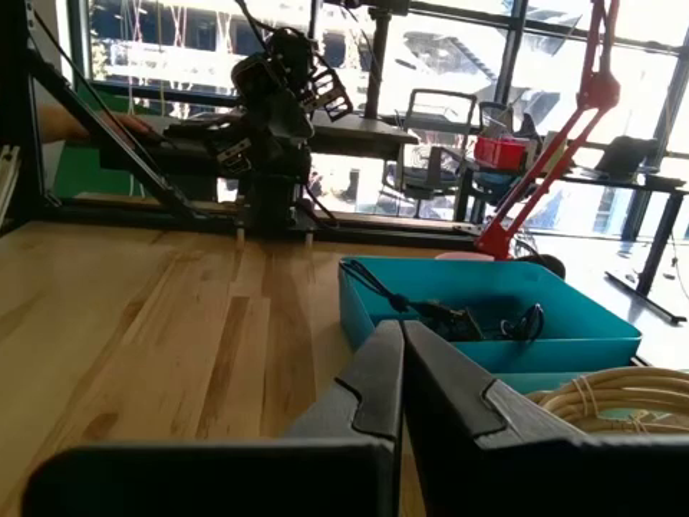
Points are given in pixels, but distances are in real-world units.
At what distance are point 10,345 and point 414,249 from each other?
568 mm

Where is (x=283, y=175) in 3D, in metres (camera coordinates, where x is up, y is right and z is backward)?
(0.128, -0.094, -0.727)

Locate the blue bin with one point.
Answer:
(497,316)

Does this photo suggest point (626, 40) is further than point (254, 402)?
Yes

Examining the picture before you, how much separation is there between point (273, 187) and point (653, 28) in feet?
13.480

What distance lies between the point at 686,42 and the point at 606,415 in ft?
14.781

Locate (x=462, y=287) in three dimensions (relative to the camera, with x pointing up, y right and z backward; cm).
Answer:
(-3.6, 14.4, -55.8)

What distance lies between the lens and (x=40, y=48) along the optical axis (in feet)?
2.164

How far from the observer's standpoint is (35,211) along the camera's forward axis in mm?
709

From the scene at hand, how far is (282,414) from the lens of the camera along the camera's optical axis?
366 mm

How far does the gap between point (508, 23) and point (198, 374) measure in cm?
380.2

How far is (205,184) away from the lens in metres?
1.133

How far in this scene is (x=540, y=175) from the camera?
636 millimetres

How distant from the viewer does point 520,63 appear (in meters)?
3.499

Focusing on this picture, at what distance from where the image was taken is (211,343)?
44.9 cm

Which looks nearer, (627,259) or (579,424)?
(579,424)

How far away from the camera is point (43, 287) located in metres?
0.519
